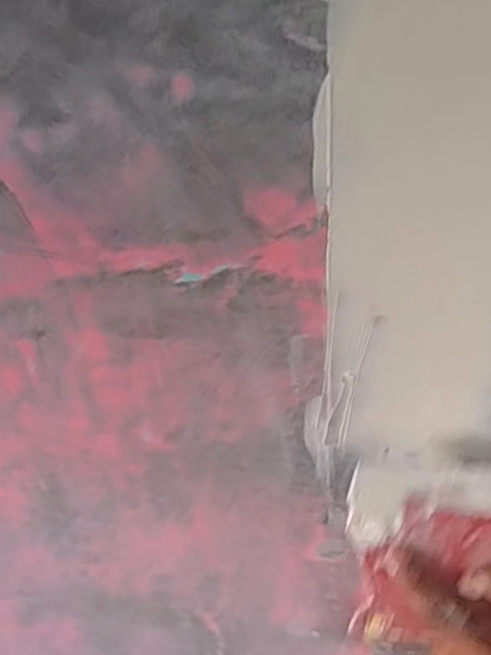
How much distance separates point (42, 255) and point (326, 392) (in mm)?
170

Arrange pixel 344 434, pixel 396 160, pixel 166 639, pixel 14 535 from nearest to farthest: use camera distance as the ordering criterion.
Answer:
pixel 396 160 < pixel 344 434 < pixel 14 535 < pixel 166 639

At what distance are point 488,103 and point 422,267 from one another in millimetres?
73

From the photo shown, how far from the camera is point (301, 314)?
1.115 feet

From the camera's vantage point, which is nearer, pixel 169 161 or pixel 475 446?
pixel 169 161

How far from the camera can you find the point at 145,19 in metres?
0.264

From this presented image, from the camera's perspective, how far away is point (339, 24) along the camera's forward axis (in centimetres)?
26.9

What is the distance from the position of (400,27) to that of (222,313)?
0.456ft

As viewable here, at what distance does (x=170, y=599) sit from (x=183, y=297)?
287mm

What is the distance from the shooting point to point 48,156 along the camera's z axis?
289 millimetres

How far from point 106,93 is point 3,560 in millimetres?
351

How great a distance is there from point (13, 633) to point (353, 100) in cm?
48.5

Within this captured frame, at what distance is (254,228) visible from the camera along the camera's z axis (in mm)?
312

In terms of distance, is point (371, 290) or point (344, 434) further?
point (344, 434)

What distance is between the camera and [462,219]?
0.318m

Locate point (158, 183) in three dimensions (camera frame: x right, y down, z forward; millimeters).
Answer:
(-40, -62, 298)

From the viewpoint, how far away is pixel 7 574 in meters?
0.467

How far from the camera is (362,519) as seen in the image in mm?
360

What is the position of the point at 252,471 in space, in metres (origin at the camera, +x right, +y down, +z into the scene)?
(0.004, 0.093, 0.406)

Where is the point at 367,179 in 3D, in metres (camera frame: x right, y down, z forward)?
(0.051, -0.061, 0.303)

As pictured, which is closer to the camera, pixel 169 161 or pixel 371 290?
pixel 169 161

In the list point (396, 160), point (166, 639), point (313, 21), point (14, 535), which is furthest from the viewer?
point (166, 639)

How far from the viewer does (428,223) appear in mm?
318
